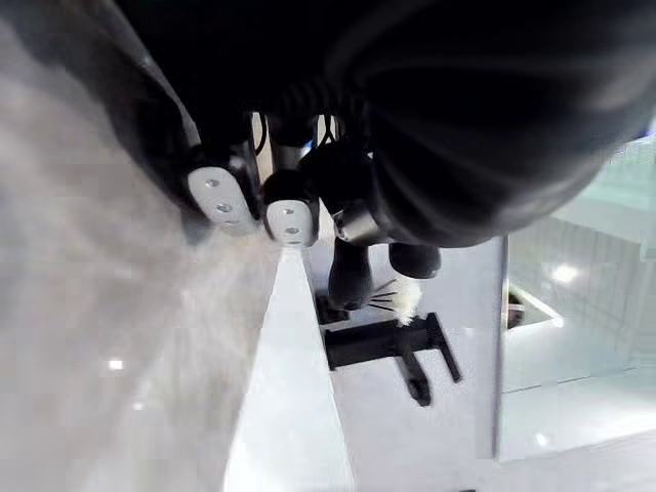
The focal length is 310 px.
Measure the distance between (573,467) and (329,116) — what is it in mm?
1069

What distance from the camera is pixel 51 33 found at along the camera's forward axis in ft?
0.17

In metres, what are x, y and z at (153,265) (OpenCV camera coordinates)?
(-0.046, 0.001, 0.078)

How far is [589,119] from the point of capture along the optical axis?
0.05 meters

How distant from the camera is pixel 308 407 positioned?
0.40 metres

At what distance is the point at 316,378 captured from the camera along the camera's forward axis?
1.283ft

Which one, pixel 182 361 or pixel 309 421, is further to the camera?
pixel 309 421

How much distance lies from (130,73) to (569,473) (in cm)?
110.6

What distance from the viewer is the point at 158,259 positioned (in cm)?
8.0

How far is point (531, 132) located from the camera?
48 mm

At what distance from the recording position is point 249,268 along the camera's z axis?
14.4cm

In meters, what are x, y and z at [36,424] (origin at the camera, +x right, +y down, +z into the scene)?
(-0.046, 0.025, 0.047)

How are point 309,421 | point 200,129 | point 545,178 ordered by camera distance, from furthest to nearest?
point 309,421 → point 200,129 → point 545,178

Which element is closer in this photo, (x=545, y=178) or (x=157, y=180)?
(x=545, y=178)

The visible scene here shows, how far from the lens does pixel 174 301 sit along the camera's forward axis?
0.281ft

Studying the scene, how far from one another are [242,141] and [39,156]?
0.138ft

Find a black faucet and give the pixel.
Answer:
(386, 349)

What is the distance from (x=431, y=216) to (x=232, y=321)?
86 millimetres
